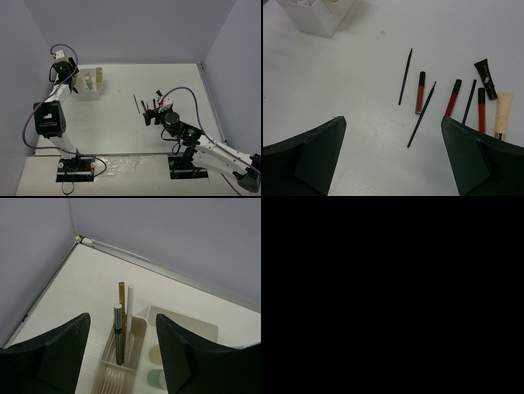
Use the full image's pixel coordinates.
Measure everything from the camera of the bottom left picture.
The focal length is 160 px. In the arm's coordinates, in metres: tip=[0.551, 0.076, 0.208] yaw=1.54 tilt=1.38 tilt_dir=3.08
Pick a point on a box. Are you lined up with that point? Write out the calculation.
Box: pixel (104, 355)
Where the gripper would land, going straight down: (116, 334)
Error right in the image ≈ -0.014 m
Error up in the image ≈ -0.026 m
Image right, in the arm's axes = (cos(yaw), sin(yaw)) = (cos(1.54), sin(1.54)) = (0.031, 1.000)
Image up, in the arm's axes = (-sin(yaw), cos(yaw)) = (-1.000, 0.031)
Move = error right × image right + error up × image up = -0.014 × (0.031, 1.000) + (-0.026) × (-1.000, 0.031) = (0.026, -0.015) m
New position = tip + move = (0.551, 0.076) + (0.026, -0.015) = (0.577, 0.061) m
Length of the move = √(0.026² + (-0.015)²) = 0.030 m
Lined up (within 0.02 m)? 0.030 ≥ 0.02, so no
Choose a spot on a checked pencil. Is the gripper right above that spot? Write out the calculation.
Checked pencil: pixel (117, 328)
Where the gripper would land, going straight down: (116, 334)
Error right in the image ≈ 0.001 m
Error up in the image ≈ 0.006 m
Image right, in the arm's axes = (cos(yaw), sin(yaw)) = (cos(1.54), sin(1.54)) = (0.031, 1.000)
Image up, in the arm's axes = (-sin(yaw), cos(yaw)) = (-1.000, 0.031)
Move = error right × image right + error up × image up = 0.001 × (0.031, 1.000) + 0.006 × (-1.000, 0.031) = (-0.006, 0.001) m
New position = tip + move = (0.551, 0.076) + (-0.006, 0.001) = (0.545, 0.077) m
Length of the move = √((-0.006)² + 0.001²) = 0.006 m
Lined up (within 0.02 m)? 0.006 < 0.02, so yes
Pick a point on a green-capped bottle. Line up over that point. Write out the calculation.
Green-capped bottle: pixel (156, 377)
Where the gripper would land, going straight down: (116, 334)
Error right in the image ≈ 0.072 m
Error up in the image ≈ -0.047 m
Image right, in the arm's axes = (cos(yaw), sin(yaw)) = (cos(1.54), sin(1.54)) = (0.031, 1.000)
Image up, in the arm's axes = (-sin(yaw), cos(yaw)) = (-1.000, 0.031)
Move = error right × image right + error up × image up = 0.072 × (0.031, 1.000) + (-0.047) × (-1.000, 0.031) = (0.049, 0.071) m
New position = tip + move = (0.551, 0.076) + (0.049, 0.071) = (0.600, 0.147) m
Length of the move = √(0.049² + 0.071²) = 0.086 m
Lined up to begin with (within 0.02 m)? 0.086 ≥ 0.02, so no
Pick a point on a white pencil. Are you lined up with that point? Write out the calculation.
White pencil: pixel (130, 304)
Where the gripper would land, going straight down: (116, 334)
Error right in the image ≈ 0.012 m
Error up in the image ≈ 0.027 m
Image right, in the arm's axes = (cos(yaw), sin(yaw)) = (cos(1.54), sin(1.54)) = (0.031, 1.000)
Image up, in the arm's axes = (-sin(yaw), cos(yaw)) = (-1.000, 0.031)
Move = error right × image right + error up × image up = 0.012 × (0.031, 1.000) + 0.027 × (-1.000, 0.031) = (-0.027, 0.013) m
New position = tip + move = (0.551, 0.076) + (-0.027, 0.013) = (0.524, 0.089) m
Length of the move = √((-0.027)² + 0.013²) = 0.030 m
Lined up (within 0.02 m)? 0.030 ≥ 0.02, so no
